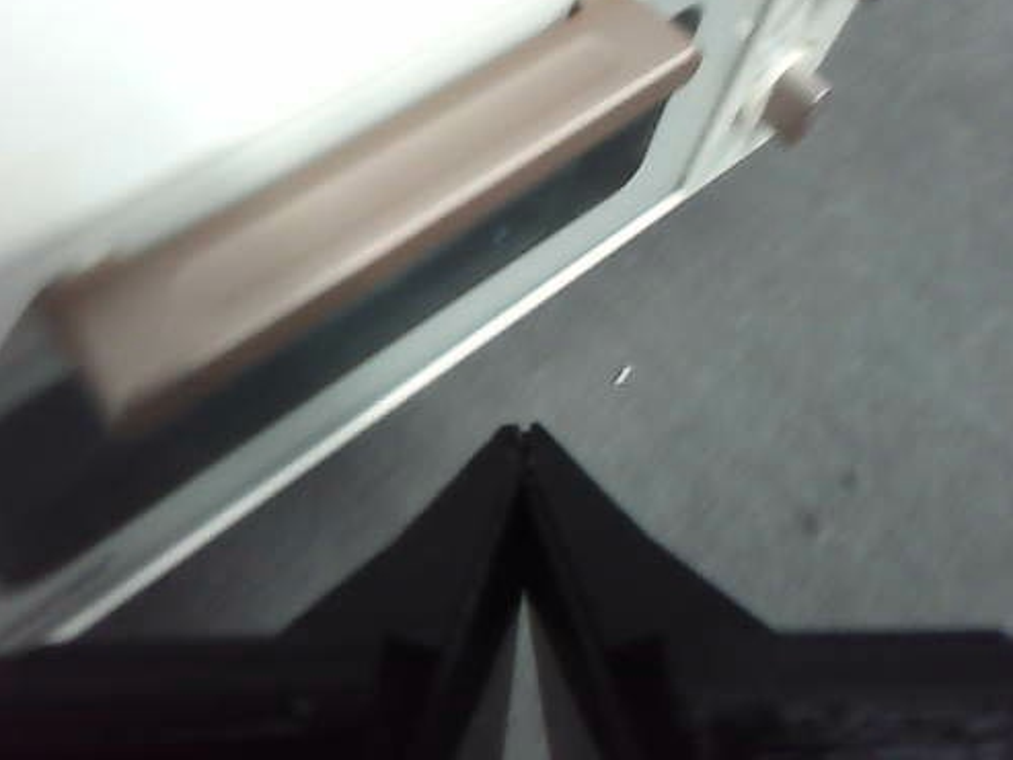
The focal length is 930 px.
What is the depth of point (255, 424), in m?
0.268
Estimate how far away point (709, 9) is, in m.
0.261
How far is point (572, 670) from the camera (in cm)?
8.7
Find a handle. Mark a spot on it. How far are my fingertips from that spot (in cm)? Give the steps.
Where the fingertips would meet: pixel (528, 492), depth ≈ 12.3 cm
Handle: pixel (161, 323), depth ≈ 15.8 cm
Ahead = object depth − fingertip depth = 15.8 − 12.3 = 3.5 cm
Right of the fingertips ≈ -6.2 cm
Down from the fingertips ≈ -2.0 cm
Total distance = √(ahead² + right² + down²) = √(3.5² + (-6.2)² + (-2.0)²) = 7.4 cm
